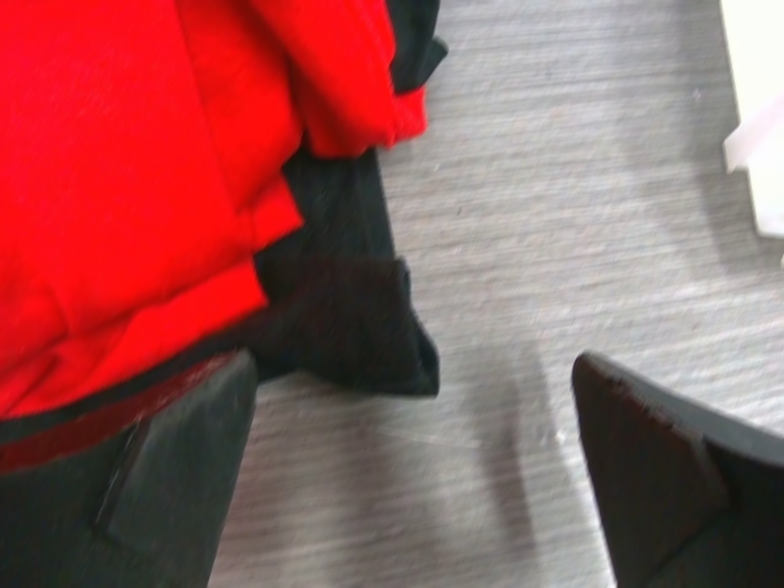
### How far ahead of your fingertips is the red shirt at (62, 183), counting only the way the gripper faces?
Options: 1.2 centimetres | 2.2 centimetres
1.2 centimetres

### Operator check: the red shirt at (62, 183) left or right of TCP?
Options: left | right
left

